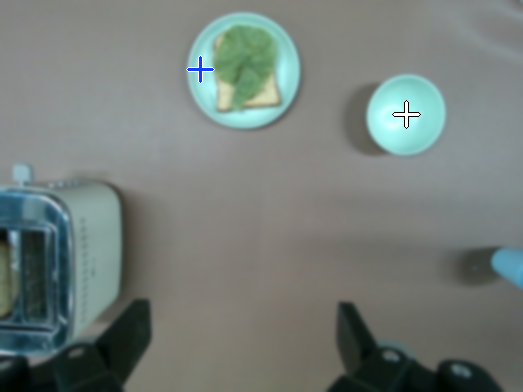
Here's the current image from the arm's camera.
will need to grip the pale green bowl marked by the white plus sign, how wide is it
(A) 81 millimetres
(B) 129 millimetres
B
